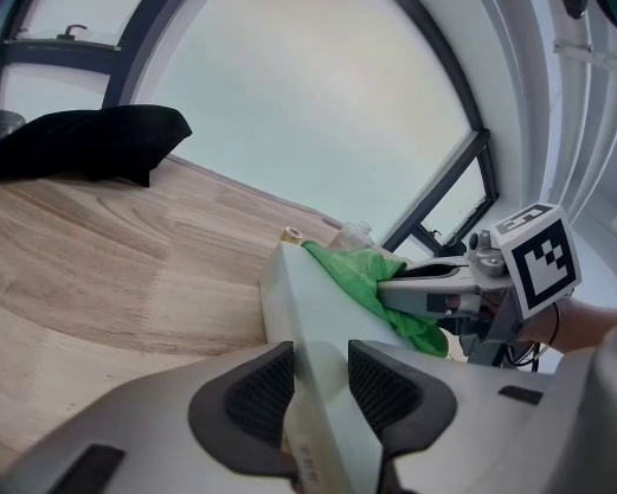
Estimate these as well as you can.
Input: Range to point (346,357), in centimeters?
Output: About 11.3 centimeters
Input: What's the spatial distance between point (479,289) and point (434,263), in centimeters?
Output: About 7.2 centimeters
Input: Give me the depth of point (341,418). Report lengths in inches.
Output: About 3.2 inches
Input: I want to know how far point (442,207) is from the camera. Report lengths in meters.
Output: About 1.162 meters
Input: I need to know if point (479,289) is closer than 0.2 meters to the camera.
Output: Yes
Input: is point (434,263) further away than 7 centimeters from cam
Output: Yes
